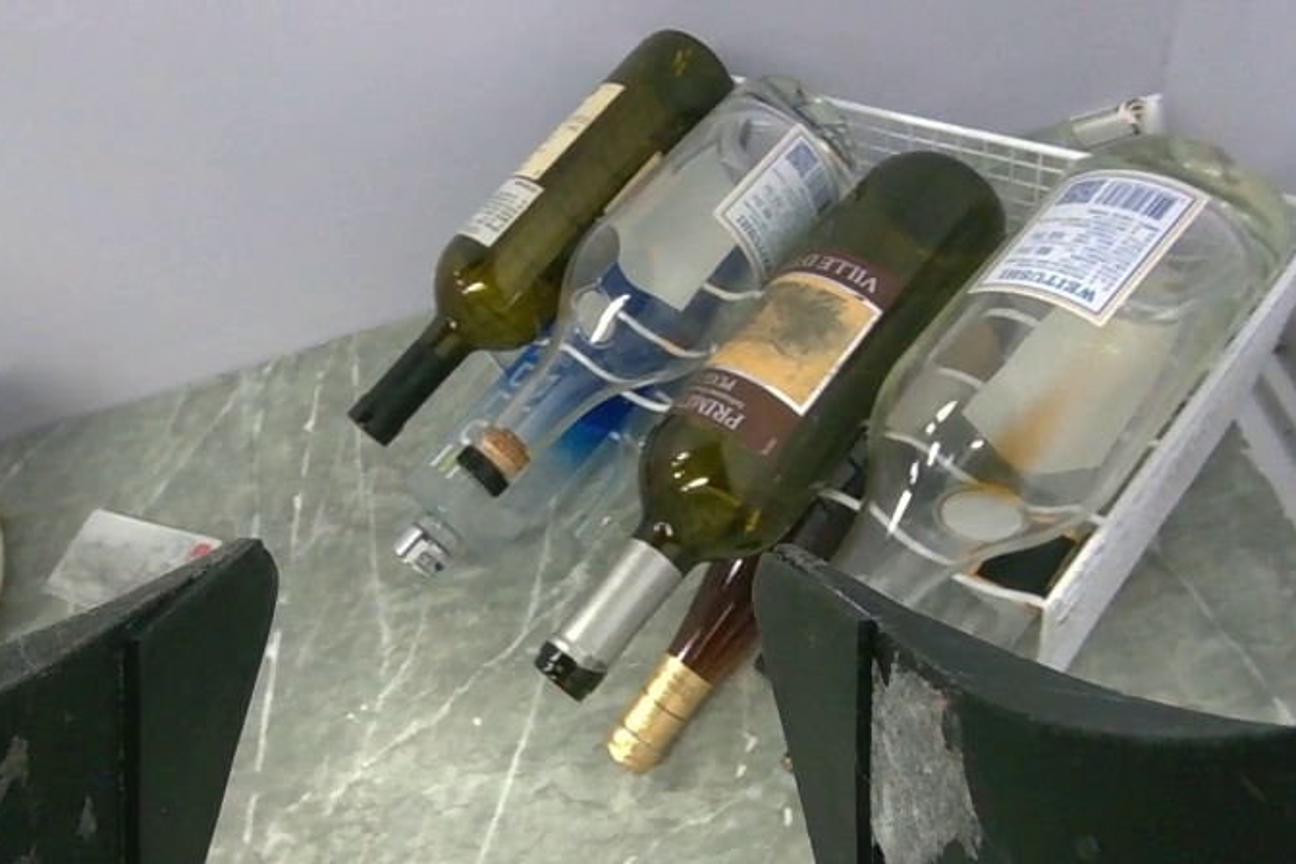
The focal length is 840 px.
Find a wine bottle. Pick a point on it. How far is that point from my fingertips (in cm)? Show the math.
Where the fingertips would meet: at (513, 564), depth: about 14.9 cm
Wine bottle: at (498, 270), depth: about 44.9 cm
Forward = object depth - fingertip depth = 44.9 - 14.9 = 30.0 cm
Right of the fingertips: about -1.9 cm
Down from the fingertips: about -12.0 cm
Straight-line distance = sqrt(forward^2 + right^2 + down^2) = sqrt(30.0^2 + (-1.9)^2 + (-12.0)^2) = 32.4 cm
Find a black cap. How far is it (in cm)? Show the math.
Position in the image: (579, 679)
Opposite edges: (536, 656), (595, 689)
Apparent size = sqrt((595 - 536)^2 + (689 - 656)^2) = 68 px
True size: about 2.8 cm
Depth = focal length * true size / apparent size = 840 * 2.8 / 68 = 34.6 cm
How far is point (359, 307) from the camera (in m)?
0.720
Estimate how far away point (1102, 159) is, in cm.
31.6
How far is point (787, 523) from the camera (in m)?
0.356
